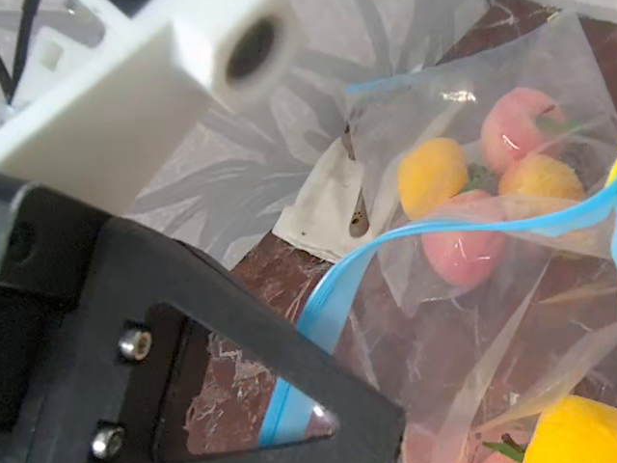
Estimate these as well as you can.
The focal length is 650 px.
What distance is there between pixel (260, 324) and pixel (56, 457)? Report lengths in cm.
4.9 centimetres
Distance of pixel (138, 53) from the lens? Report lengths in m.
0.178 metres
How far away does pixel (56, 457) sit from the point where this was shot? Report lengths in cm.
15.7 centimetres
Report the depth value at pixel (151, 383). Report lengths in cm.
16.9 centimetres
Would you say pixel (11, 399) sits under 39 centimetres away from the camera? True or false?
True
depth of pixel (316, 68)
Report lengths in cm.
77.5 centimetres
